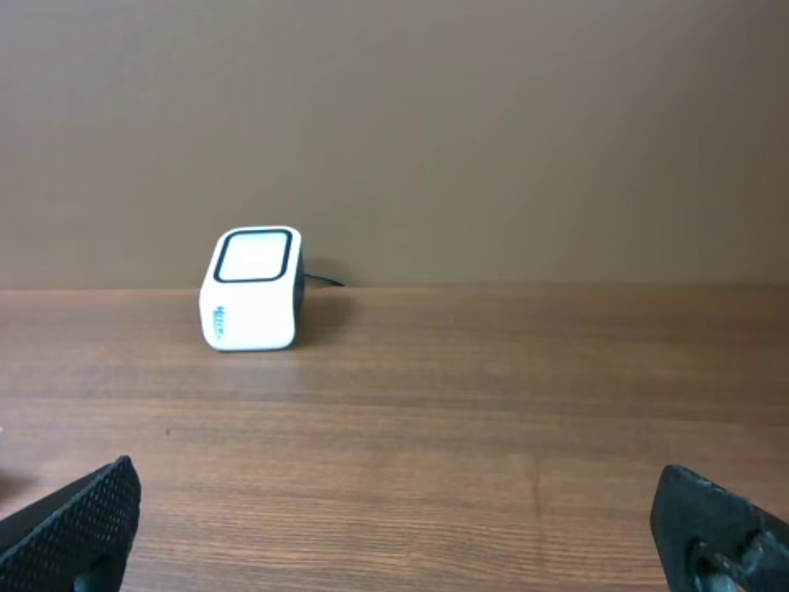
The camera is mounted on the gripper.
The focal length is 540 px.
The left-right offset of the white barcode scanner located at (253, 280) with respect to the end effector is fourteen centimetres to the left.
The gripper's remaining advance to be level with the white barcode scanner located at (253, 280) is forty centimetres.
